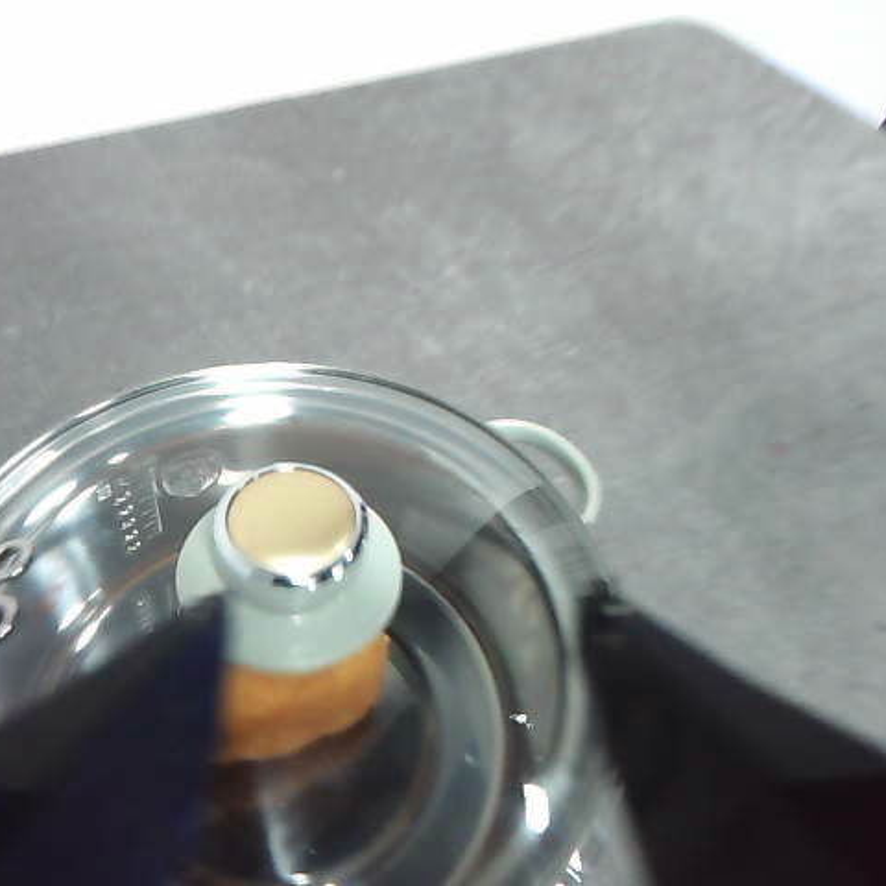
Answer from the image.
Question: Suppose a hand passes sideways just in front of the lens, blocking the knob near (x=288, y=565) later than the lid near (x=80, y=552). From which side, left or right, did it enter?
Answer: left

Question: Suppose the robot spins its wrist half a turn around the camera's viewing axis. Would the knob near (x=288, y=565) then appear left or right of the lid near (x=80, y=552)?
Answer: left

